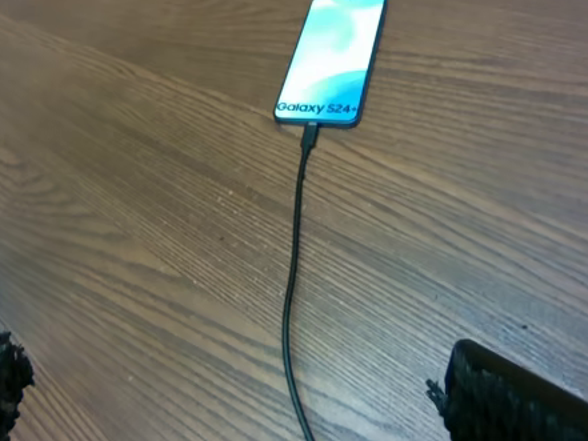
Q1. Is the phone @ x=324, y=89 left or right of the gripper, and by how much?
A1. Just about 7.2 cm to the right.

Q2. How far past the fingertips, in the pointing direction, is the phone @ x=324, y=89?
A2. Something like 31.2 cm.

